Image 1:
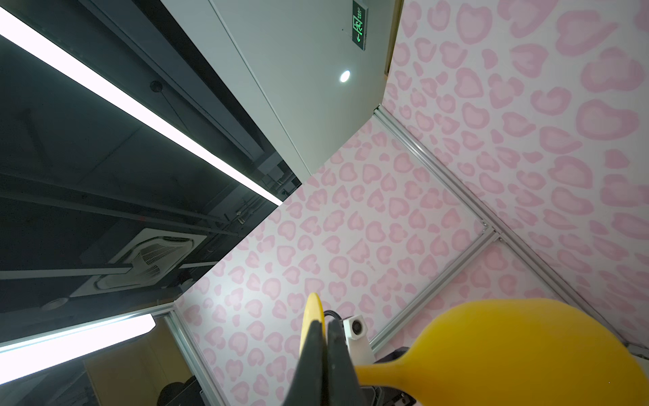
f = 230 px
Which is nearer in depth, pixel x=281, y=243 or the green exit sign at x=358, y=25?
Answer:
Pixel x=281, y=243.
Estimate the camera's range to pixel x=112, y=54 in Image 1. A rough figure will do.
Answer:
5 feet.
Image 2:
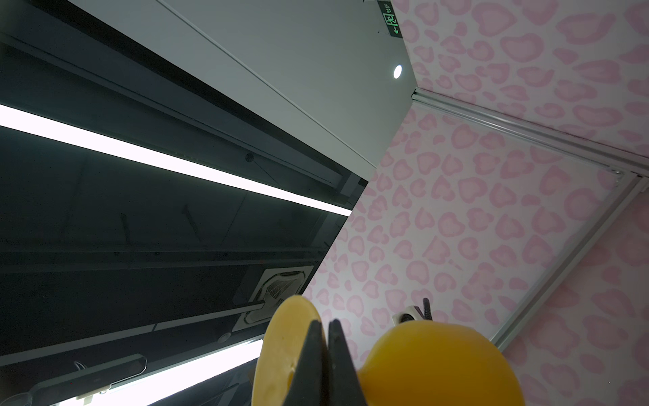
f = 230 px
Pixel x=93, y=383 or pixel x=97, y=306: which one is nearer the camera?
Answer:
Pixel x=93, y=383.
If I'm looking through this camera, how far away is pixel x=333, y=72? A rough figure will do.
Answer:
6 feet.
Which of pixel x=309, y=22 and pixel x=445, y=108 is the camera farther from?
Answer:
Pixel x=309, y=22.
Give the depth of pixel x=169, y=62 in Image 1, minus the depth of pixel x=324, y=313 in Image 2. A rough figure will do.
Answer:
3 feet.
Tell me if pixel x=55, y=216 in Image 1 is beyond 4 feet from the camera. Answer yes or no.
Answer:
Yes.
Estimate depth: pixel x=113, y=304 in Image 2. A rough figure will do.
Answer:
7 feet.
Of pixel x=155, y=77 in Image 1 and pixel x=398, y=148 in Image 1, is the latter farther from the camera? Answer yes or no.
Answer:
No.
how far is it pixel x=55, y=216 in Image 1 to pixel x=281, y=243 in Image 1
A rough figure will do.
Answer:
8 feet.
